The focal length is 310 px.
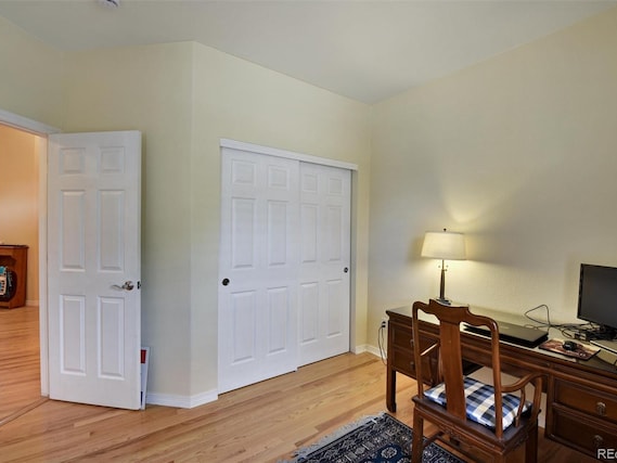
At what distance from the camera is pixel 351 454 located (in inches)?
74.5

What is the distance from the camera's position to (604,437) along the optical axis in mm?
1377

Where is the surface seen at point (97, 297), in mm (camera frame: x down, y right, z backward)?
(497, -1583, -2422)

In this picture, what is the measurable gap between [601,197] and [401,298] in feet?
5.82

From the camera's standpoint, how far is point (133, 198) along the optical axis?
2.36 meters

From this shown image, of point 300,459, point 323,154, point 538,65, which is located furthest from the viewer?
point 323,154

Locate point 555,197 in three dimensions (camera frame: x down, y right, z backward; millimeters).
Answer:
(-236, 1734, -2123)

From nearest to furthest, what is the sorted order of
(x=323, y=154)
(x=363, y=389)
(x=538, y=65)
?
(x=538, y=65) < (x=363, y=389) < (x=323, y=154)

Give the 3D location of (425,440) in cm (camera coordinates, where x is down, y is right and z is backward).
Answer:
(119, 67, -175)

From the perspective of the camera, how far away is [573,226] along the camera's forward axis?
204 centimetres

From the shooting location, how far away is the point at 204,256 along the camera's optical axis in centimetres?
250

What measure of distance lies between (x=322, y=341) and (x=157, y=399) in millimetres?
1560

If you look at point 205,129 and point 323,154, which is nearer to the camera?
point 205,129

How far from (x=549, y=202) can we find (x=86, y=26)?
11.4ft

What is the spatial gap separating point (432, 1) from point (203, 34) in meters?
1.58

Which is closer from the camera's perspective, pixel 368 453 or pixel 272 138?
pixel 368 453

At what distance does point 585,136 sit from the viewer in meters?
2.00

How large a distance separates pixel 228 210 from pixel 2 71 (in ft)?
5.70

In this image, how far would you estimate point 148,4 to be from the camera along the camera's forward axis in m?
2.02

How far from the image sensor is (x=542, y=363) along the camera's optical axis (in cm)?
158

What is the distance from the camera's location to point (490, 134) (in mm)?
2485

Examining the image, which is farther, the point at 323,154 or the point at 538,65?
the point at 323,154

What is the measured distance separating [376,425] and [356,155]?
252 centimetres
